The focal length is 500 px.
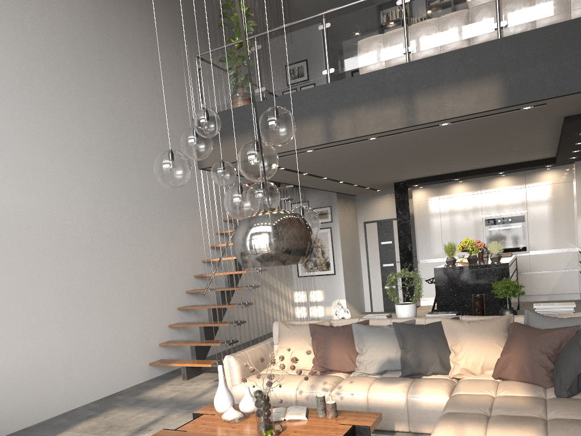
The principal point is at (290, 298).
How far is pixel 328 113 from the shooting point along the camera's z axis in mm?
5217

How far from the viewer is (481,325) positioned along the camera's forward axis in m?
4.18

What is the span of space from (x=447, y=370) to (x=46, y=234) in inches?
174

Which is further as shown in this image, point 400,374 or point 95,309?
point 95,309

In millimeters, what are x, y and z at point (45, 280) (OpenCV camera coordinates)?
(-2682, -205, 5441)

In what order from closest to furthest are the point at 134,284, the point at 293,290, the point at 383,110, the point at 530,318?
1. the point at 530,318
2. the point at 383,110
3. the point at 134,284
4. the point at 293,290

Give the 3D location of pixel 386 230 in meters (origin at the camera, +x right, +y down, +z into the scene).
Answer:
(2.11, -1.51, 10.95)

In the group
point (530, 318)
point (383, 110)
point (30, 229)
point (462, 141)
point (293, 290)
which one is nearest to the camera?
point (530, 318)

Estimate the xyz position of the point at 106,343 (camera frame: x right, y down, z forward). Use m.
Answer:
(-2.28, 0.55, 6.15)

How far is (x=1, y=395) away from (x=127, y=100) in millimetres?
4064

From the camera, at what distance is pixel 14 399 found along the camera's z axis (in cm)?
506

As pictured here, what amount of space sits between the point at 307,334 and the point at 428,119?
2.38 metres

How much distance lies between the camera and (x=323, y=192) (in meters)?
10.2

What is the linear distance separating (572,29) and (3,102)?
5404mm

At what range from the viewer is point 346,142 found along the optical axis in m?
5.34

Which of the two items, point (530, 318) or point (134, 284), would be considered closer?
point (530, 318)

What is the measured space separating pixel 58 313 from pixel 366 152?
13.3 ft

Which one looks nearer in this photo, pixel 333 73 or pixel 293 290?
pixel 333 73

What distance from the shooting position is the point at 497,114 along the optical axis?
15.6 feet

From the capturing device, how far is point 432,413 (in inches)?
150

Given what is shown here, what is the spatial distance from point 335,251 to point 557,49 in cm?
631

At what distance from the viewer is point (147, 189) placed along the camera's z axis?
692 centimetres

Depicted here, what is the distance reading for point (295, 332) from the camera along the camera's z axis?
16.2 ft
